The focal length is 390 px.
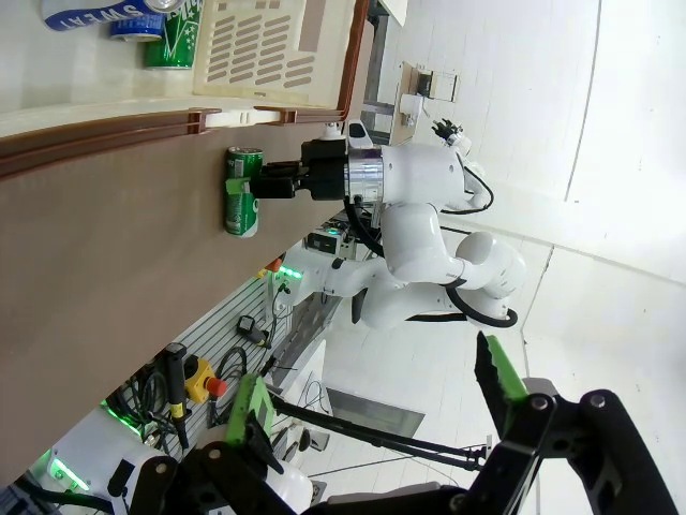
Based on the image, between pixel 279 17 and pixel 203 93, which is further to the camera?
pixel 203 93

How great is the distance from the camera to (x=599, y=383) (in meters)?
3.743

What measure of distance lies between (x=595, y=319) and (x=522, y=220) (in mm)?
1708

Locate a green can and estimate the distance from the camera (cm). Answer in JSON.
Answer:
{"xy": [172, 41], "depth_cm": 31.1}

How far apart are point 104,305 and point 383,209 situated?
0.416m

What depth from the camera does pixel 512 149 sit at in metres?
3.966

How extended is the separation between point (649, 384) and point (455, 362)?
264.4 centimetres

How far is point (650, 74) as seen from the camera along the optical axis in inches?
122.50

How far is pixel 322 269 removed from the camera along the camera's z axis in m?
1.132

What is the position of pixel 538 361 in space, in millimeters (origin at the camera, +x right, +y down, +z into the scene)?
(2344, 1169, 4172)

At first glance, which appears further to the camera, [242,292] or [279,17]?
[242,292]

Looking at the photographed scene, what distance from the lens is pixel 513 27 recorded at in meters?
3.468

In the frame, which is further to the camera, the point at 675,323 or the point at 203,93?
the point at 675,323

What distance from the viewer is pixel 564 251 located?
416.1 centimetres

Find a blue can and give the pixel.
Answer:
(97,13)

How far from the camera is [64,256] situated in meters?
0.309

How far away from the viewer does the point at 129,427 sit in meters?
0.529

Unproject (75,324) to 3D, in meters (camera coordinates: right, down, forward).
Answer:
(-0.282, 0.064, 0.339)

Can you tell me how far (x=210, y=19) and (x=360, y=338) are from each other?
4486mm
